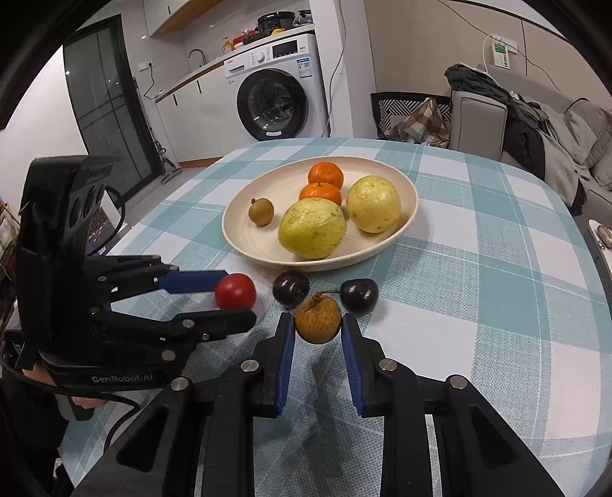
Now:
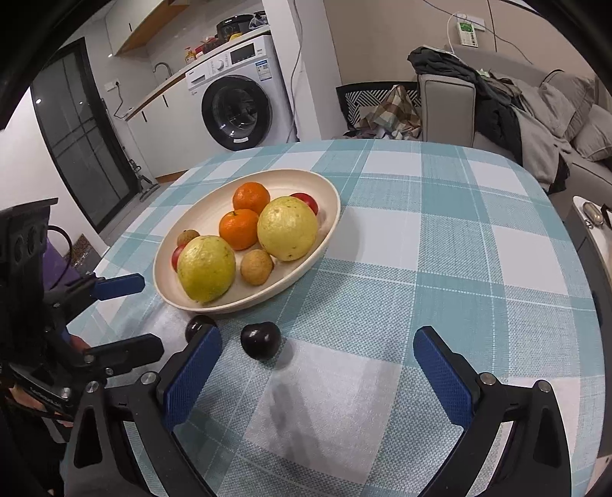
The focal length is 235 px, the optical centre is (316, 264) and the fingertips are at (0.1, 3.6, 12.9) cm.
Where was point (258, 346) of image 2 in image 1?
[362, 300]
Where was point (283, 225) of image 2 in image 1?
[379, 198]
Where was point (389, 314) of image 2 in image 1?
[462, 283]
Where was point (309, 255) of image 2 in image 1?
[396, 229]
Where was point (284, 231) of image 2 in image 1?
[380, 203]
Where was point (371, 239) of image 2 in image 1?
[439, 225]
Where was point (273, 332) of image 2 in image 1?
[374, 289]
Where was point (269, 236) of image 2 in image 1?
[365, 206]
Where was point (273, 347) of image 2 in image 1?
[372, 302]
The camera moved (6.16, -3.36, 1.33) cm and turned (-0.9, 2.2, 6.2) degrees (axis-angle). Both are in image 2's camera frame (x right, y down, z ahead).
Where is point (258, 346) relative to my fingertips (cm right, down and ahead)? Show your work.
In image 1: (362, 300)
Lens distortion: small
With the camera's turn undone = (362, 300) rotated by (0.9, -2.2, -6.2) degrees = (356, 291)
Shift in x = 356 - 258 = 98 px
Pixels from centre = 356 - 316 = 40 px
Depth = (focal length * move right - pixels from centre * move ahead) / shift = (235 * 6.16 - 40 * 1.33) / 98 = (1447.6 - 53.2) / 98 = 1394.4 / 98 = 14.2 cm
Right of the camera ≈ -3.7 cm
Down from the camera ≈ 5.4 cm
Offset = (right, down, depth) - fingertips = (-3.7, 5.4, 14.2) - (0.1, 3.6, 12.9) = (-3.8, 1.8, 1.3) cm
Is that point where the fingertips would close? no
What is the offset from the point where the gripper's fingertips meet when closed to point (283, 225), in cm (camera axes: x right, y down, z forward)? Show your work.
In image 1: (379, 198)
Lens distortion: small
With the camera's turn undone = (379, 198) rotated by (0.9, -2.2, -6.2) degrees = (362, 189)
Shift in x = 362 - 283 = 79 px
Pixels from centre = 362 - 316 = 46 px
Depth = (focal length * move right - pixels from centre * move ahead) / shift = (235 * 6.16 - 46 * 1.33) / 79 = (1447.6 - 61.18) / 79 = 1386.42 / 79 = 17.5 cm
Right of the camera = (x - centre x) * depth / focal length = (283 - 316) * 17.5 / 235 = -2.5 cm
Down from the camera = (y - centre y) * depth / focal length = (225 - 264) * 17.5 / 235 = -2.9 cm
Offset = (right, down, depth) - fingertips = (-2.5, -2.9, 17.5) - (0.1, 3.6, 12.9) = (-2.6, -6.5, 4.6) cm
Is that point where the fingertips would close? no
